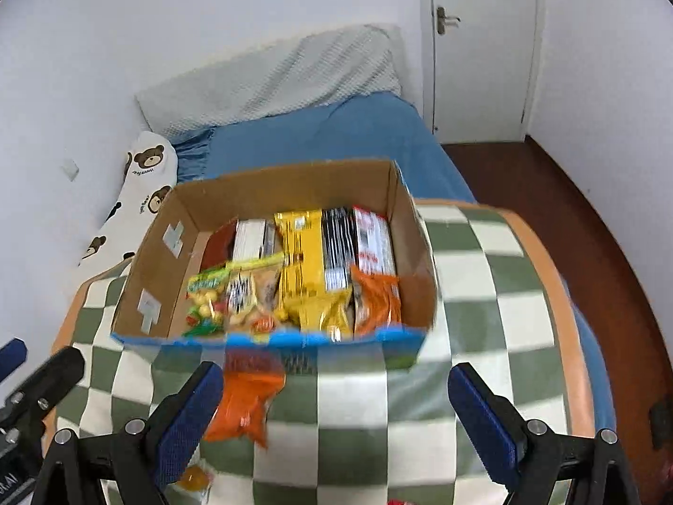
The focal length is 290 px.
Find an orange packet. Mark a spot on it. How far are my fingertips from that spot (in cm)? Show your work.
Where the fingertips would meet: pixel (336, 363), depth ~ 12.9 cm
Orange packet: pixel (377, 292), depth ~ 30.2 cm
Ahead = object depth - fingertip depth = 30.2 - 12.9 = 17.3 cm
Right of the fingertips ~ 4.4 cm
Down from the fingertips ~ -2.6 cm
Straight-line distance = sqrt(ahead**2 + right**2 + down**2) = sqrt(17.3**2 + 4.4**2 + (-2.6)**2) = 18.0 cm
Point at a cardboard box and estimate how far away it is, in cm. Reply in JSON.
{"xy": [151, 313], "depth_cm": 31.7}
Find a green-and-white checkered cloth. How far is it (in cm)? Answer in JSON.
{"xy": [366, 430], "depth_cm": 28.5}
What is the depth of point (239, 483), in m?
0.27
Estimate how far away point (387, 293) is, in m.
0.31
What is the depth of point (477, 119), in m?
1.59
